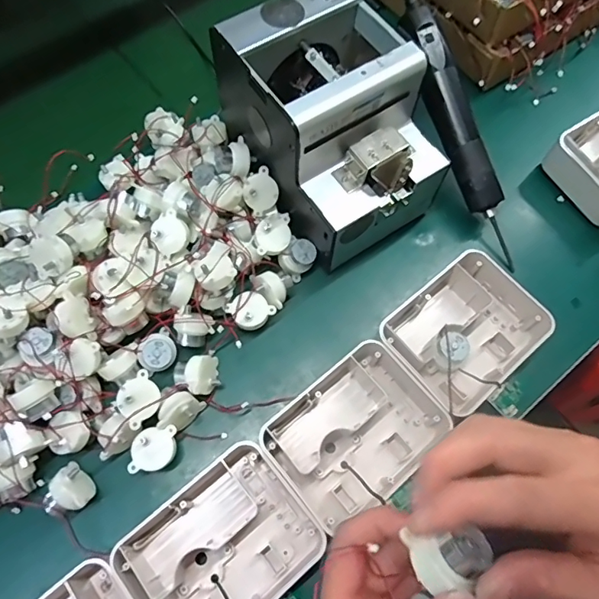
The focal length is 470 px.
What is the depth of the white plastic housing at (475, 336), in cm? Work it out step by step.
Edges: (416, 378), (519, 283)
Physical size across the view ≈ 12.1 cm
Size in pixels = sqrt((519 - 416)^2 + (378 - 283)^2) = 140 px
Depth = focal length * physical size / size in pixels = 470 * 12.1 / 140 = 40.6 cm
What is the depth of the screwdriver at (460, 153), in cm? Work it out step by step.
Edges: (408, 0), (510, 270)
Physical size across the view ≈ 27.6 cm
Size in pixels = sqrt((510 - 408)^2 + (270 - 0)^2) = 289 px
Depth = focal length * physical size / size in pixels = 470 * 27.6 / 289 = 44.9 cm
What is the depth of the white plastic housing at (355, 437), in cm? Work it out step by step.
Edges: (294, 489), (420, 384)
Physical size across the view ≈ 13.1 cm
Size in pixels = sqrt((420 - 294)^2 + (489 - 384)^2) = 164 px
Depth = focal length * physical size / size in pixels = 470 * 13.1 / 164 = 37.5 cm
